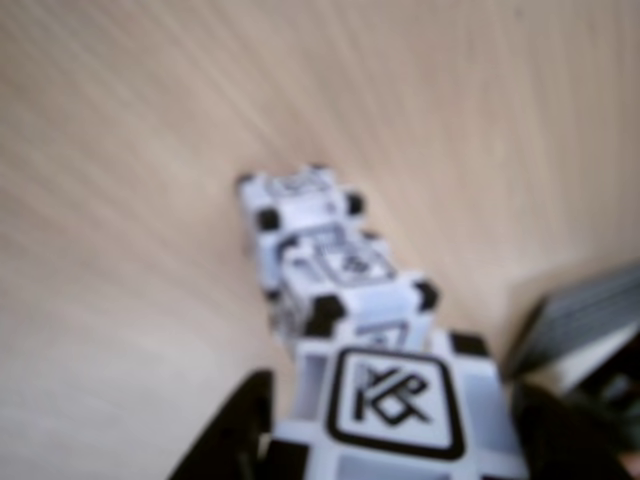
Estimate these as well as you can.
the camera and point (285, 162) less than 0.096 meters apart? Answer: no
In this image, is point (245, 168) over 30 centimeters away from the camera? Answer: no
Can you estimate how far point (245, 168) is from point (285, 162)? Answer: 1.7 centimeters
